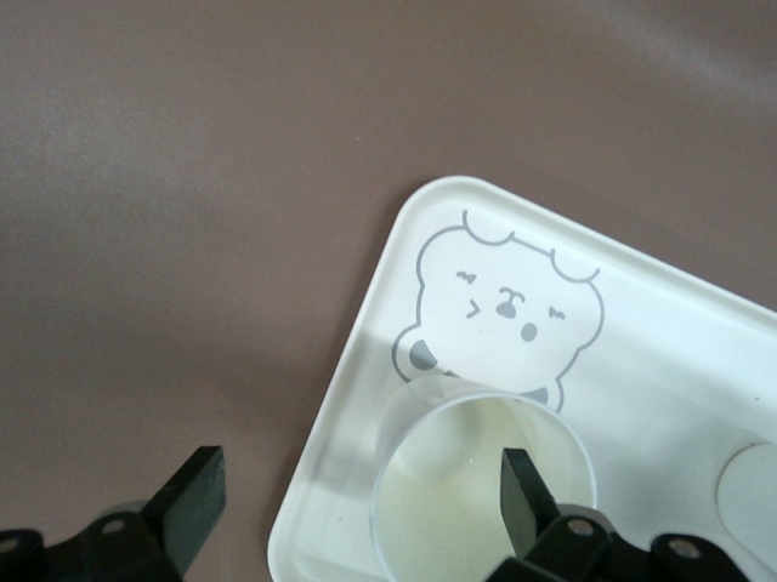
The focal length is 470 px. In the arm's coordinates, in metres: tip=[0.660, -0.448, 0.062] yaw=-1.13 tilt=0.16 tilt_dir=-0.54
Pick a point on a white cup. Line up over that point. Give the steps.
White cup: pixel (455, 479)
Spot straight below the gripper: (353, 425)
Offset right in the image ≈ 0.049 m
Offset up in the image ≈ -0.029 m
Image right, in the arm's axes = (cos(yaw), sin(yaw)) = (cos(-1.13), sin(-1.13)) = (0.427, -0.904)
Image up, in the arm's axes = (-sin(yaw), cos(yaw)) = (0.904, 0.427)
Move = offset right · image right + offset up · image up = 0.049 · (0.427, -0.904) + (-0.029) · (0.904, 0.427) = (-0.005, -0.057) m
Goal = tip + move = (0.660, -0.448) + (-0.005, -0.057) = (0.655, -0.505) m
Distance to move = √((-0.005)² + (-0.057)²) = 0.057 m
Lined up already (within 0.02 m)? 0.057 ≥ 0.02, so no
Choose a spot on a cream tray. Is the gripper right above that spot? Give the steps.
Cream tray: pixel (366, 365)
Spot straight below the gripper: (353, 425)
Offset right in the image ≈ 0.006 m
Offset up in the image ≈ 0.029 m
Image right, in the arm's axes = (cos(yaw), sin(yaw)) = (cos(-1.13), sin(-1.13)) = (0.427, -0.904)
Image up, in the arm's axes = (-sin(yaw), cos(yaw)) = (0.904, 0.427)
Move = offset right · image right + offset up · image up = 0.006 · (0.427, -0.904) + 0.029 · (0.904, 0.427) = (0.029, 0.007) m
Goal = tip + move = (0.660, -0.448) + (0.029, 0.007) = (0.689, -0.441) m
Distance to move = √(0.029² + 0.007²) = 0.030 m
Lined up (within 0.02 m)? 0.030 ≥ 0.02, so no
